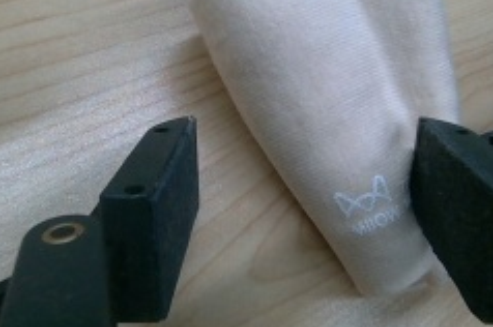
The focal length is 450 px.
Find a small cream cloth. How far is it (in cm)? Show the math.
Location: (315, 7)
Edge pixels: (244, 121), (454, 84)
Span in the image = √((454 − 244)² + (121 − 84)²) = 213 px
True span ≈ 4.8 cm
Depth = focal length × true span ÷ span in the image = 450 × 4.8 ÷ 213 = 10.1 cm
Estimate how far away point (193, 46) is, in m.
0.13
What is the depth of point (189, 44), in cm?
12.8
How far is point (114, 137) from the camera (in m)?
0.11
